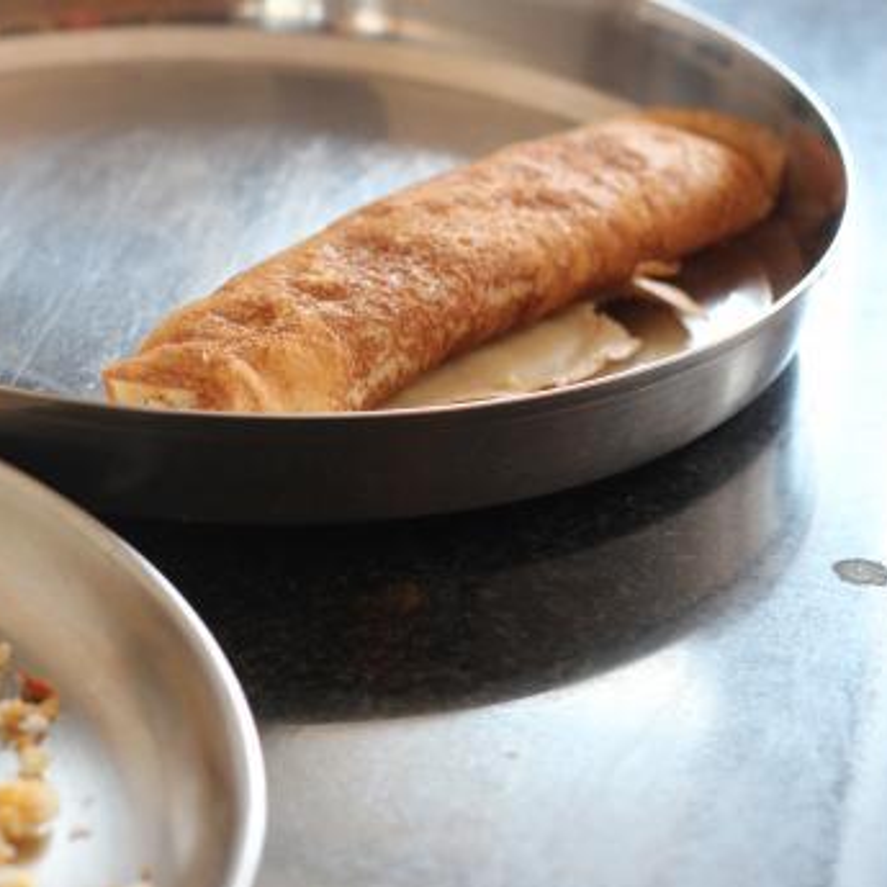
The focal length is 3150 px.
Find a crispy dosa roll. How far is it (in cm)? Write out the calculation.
Position in the image: (458, 266)
Edge pixels: (114, 399), (777, 142)
Size in the image = √((777 − 114)² + (399 − 142)²) = 711 px
Physical size ≈ 14.5 cm
Distance = focal length × physical size / size in the image = 3150 × 14.5 / 711 = 64.2 cm
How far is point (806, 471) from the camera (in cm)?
63.2
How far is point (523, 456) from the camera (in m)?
0.587
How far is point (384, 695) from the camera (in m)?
0.562
